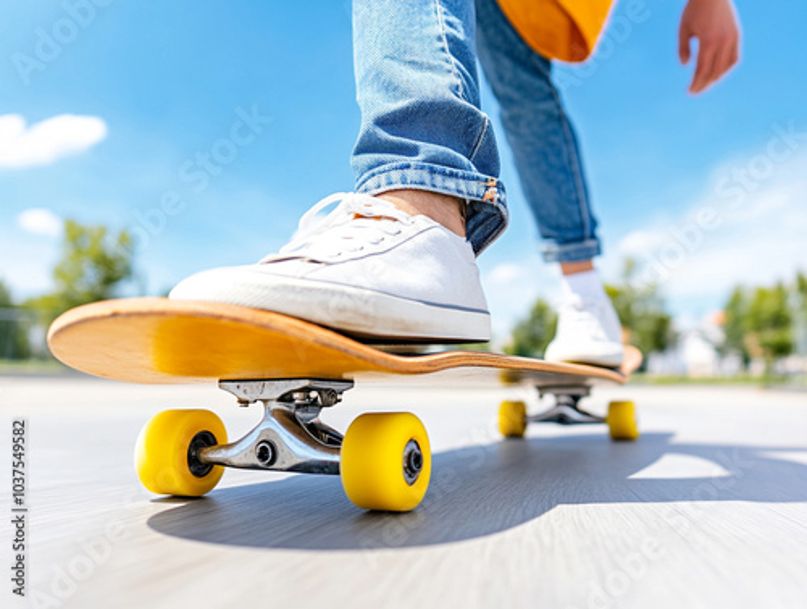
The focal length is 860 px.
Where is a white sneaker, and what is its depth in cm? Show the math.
Position in the image: (360, 277)
Edges: (179, 283), (480, 283)
Apparent span = 480 - 179 = 301 px
Real span ≈ 24.1 cm
Depth = focal length × real span / apparent span = 860 × 24.1 / 301 = 68.9 cm
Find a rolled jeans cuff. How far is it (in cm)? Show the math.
Position in the image: (452, 186)
Edges: (370, 172), (507, 217)
Apparent span = √((507 - 370)² + (217 - 172)²) = 144 px
Real span ≈ 12.9 cm
Depth = focal length × real span / apparent span = 860 × 12.9 / 144 = 77.0 cm
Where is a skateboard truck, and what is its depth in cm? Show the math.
Position in the image: (280, 428)
Edges: (188, 457), (352, 385)
Apparent span = √((352 - 188)² + (457 - 385)²) = 179 px
Real span ≈ 15.1 cm
Depth = focal length × real span / apparent span = 860 × 15.1 / 179 = 72.5 cm
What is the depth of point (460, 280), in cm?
74.6
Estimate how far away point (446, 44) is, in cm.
77.9
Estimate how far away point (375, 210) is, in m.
0.721
